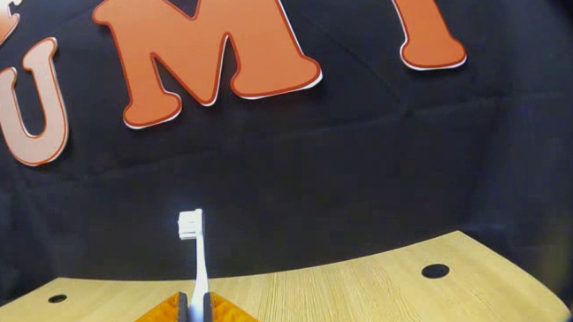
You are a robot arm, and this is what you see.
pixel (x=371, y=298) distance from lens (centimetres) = 44.7
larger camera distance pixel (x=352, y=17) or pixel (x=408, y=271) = pixel (x=408, y=271)
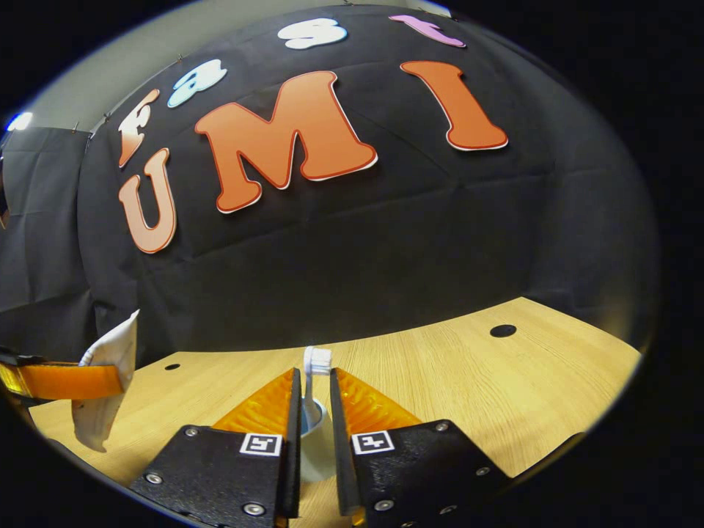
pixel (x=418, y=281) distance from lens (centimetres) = 50.8
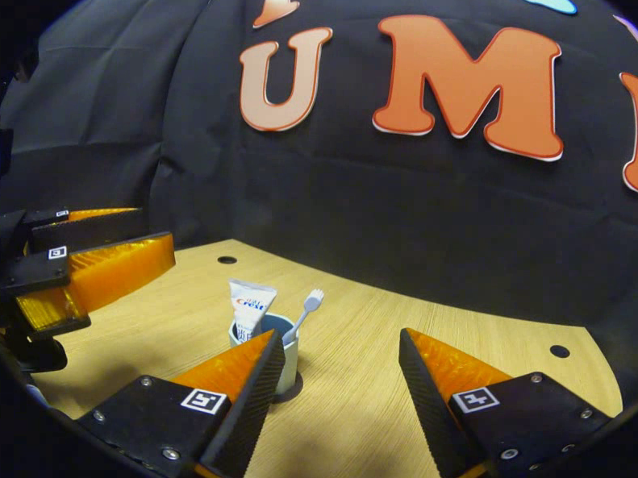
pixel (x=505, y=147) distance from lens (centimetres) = 31.0
